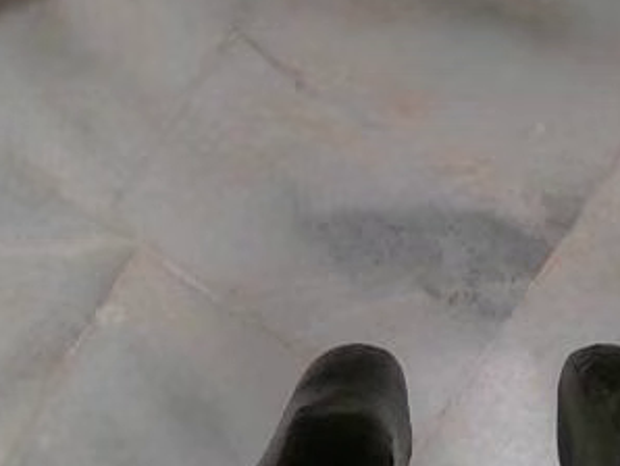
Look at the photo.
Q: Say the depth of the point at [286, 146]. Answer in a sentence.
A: That's 70.9 cm.
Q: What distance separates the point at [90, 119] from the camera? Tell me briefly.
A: Depth: 73.9 cm.
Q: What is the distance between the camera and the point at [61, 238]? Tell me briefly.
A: 71.5 cm.
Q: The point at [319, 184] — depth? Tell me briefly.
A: 69.7 cm from the camera.
